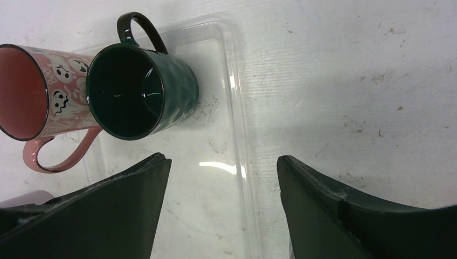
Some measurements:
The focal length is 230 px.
Put a dot at the midpoint of the dark green mug at pixel (142,83) and the pink mug at pixel (30,98): is the pink mug at pixel (30,98) to the dot's left or right?
(A) right
(B) left
B

If you push the pink mug at pixel (30,98) sideways from its right side, as seen from the camera, does it move toward the gripper or away from the gripper?
(A) toward the gripper
(B) away from the gripper
B

